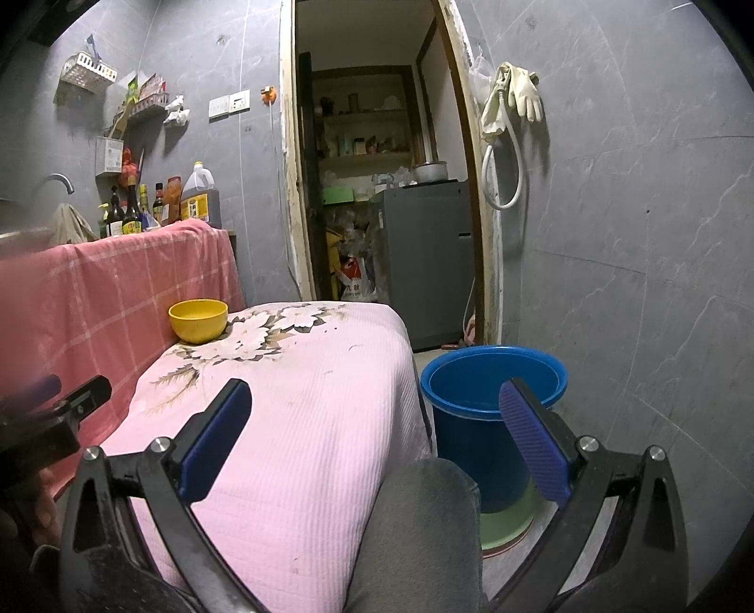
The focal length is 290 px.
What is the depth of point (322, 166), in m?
2.081
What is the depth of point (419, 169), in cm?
147.6
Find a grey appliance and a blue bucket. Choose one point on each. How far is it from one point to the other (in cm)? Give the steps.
Grey appliance: pixel (422, 224), depth ≈ 135.1 cm
Blue bucket: pixel (462, 382), depth ≈ 59.0 cm
Offset across the image ≈ 54.2 cm
Depth offset = 135.1 − 59.0 = 76.1 cm
Distance = √(offset across the image² + depth offset²) = √(54.2² + 76.1²) = 93.4 cm
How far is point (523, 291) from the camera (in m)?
1.041
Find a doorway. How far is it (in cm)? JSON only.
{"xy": [381, 105], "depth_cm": 200.0}
